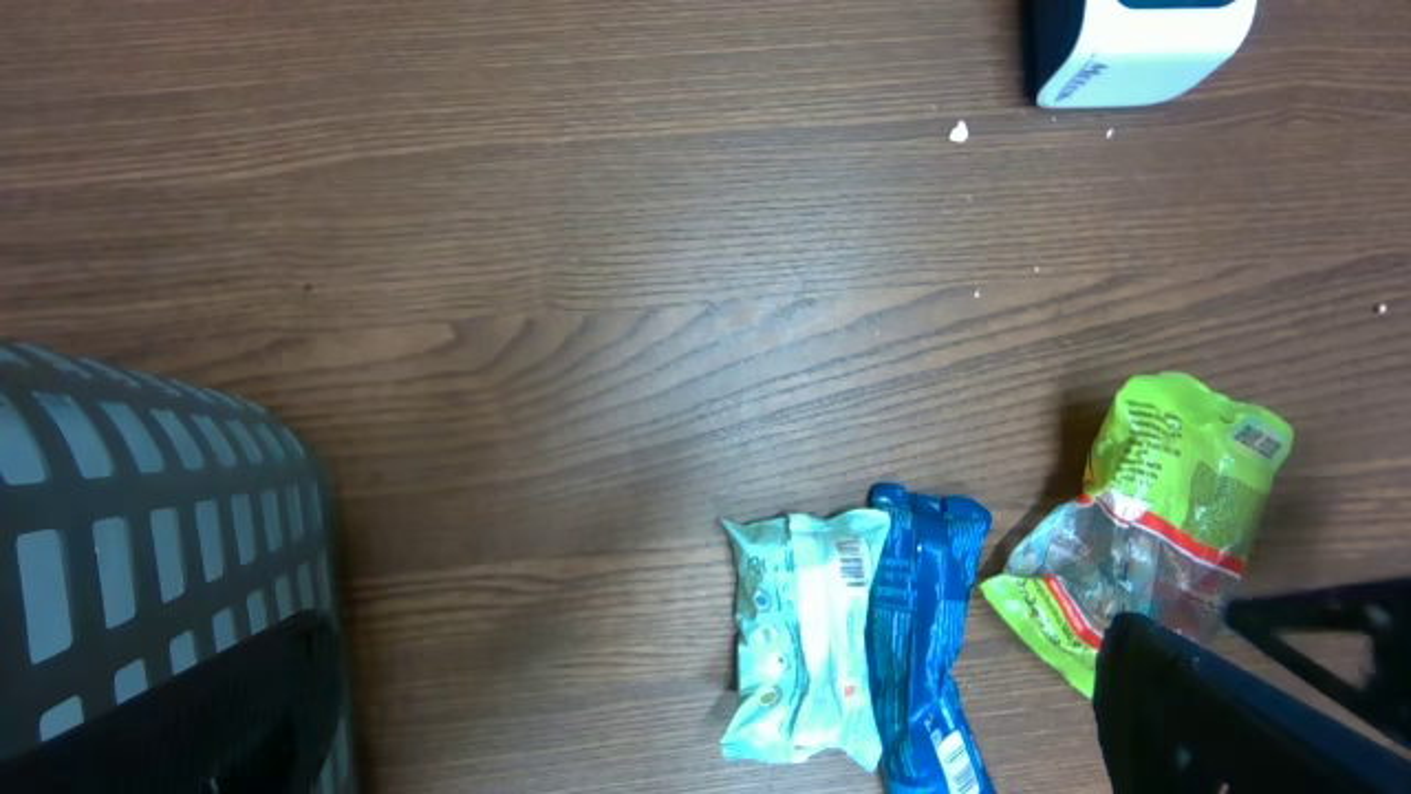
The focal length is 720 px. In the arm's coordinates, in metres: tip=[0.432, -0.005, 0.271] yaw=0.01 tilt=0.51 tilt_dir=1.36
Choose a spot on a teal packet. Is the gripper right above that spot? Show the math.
Teal packet: at (805, 559)
Where the gripper would land: (642, 483)
Gap right in the picture: about 0.077 m
Gap up in the picture: about -0.034 m
Picture right, in the arm's axes = (cos(yaw), sin(yaw)) = (cos(0.01), sin(0.01)) = (1.000, 0.010)
Picture up, in the arm's axes = (-sin(yaw), cos(yaw)) = (-0.010, 1.000)
Move = gap right * picture right + gap up * picture up = 0.077 * (1.000, 0.010) + (-0.034) * (-0.010, 1.000) = (0.077, -0.033) m
New position = tip + move = (0.432, -0.005) + (0.077, -0.033) = (0.509, -0.038) m
Distance to move = sqrt(0.077^2 + (-0.033)^2) = 0.084 m
Lined up (within 0.02 m)? 0.084 >= 0.02, so no
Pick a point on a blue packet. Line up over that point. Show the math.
Blue packet: at (918, 548)
Where the gripper would land: (642, 483)
Gap right in the picture: about 0.137 m
Gap up in the picture: about -0.030 m
Picture right, in the arm's axes = (cos(yaw), sin(yaw)) = (cos(0.01), sin(0.01)) = (1.000, 0.010)
Picture up, in the arm's axes = (-sin(yaw), cos(yaw)) = (-0.010, 1.000)
Move = gap right * picture right + gap up * picture up = 0.137 * (1.000, 0.010) + (-0.030) * (-0.010, 1.000) = (0.137, -0.029) m
New position = tip + move = (0.432, -0.005) + (0.137, -0.029) = (0.569, -0.034) m
Distance to move = sqrt(0.137^2 + (-0.029)^2) = 0.140 m
Already lined up (within 0.02 m)? 0.140 >= 0.02, so no
